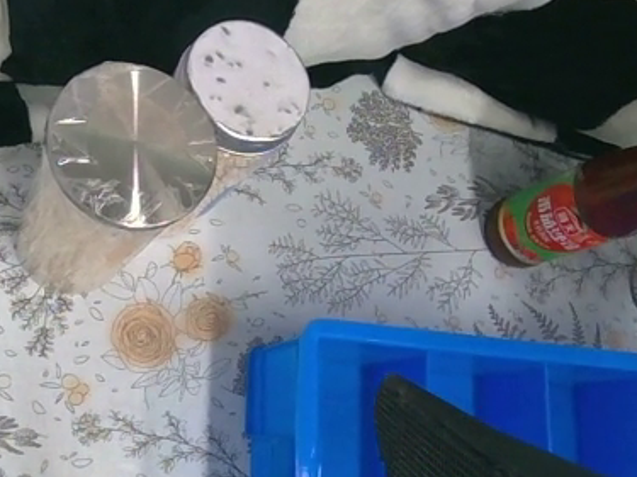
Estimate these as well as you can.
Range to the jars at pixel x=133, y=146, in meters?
About 0.278 m
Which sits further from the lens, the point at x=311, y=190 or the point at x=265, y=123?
The point at x=311, y=190
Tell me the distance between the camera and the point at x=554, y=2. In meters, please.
About 0.436 m
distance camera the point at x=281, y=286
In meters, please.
About 0.467 m
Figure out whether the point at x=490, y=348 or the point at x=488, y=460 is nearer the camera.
The point at x=488, y=460
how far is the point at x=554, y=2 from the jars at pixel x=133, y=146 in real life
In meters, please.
About 0.267 m
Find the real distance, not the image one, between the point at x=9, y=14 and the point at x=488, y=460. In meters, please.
About 0.363 m
